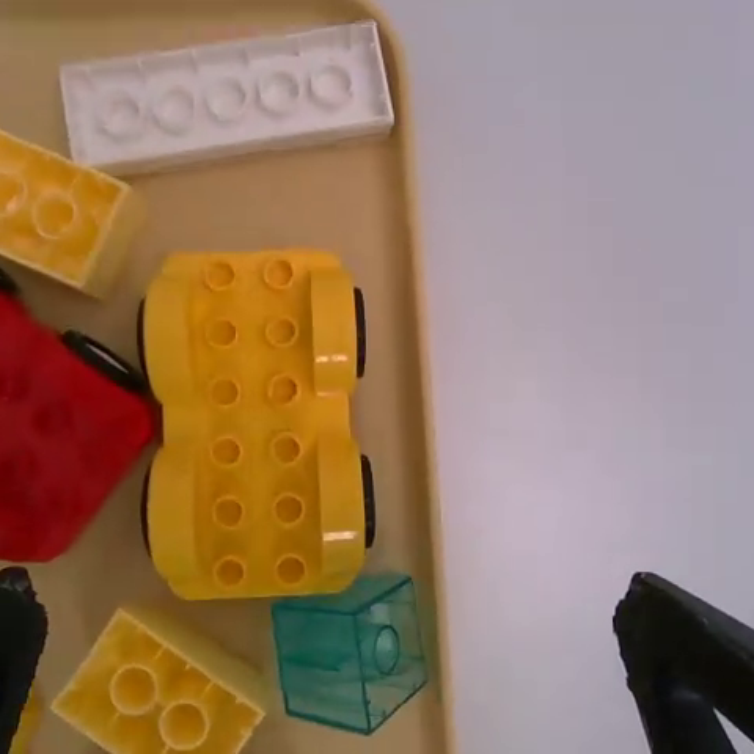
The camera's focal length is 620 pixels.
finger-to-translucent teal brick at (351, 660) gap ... 84 mm.
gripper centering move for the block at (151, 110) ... Left: 53 mm, then up: 65 mm.
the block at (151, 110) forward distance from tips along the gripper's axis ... 131 mm.
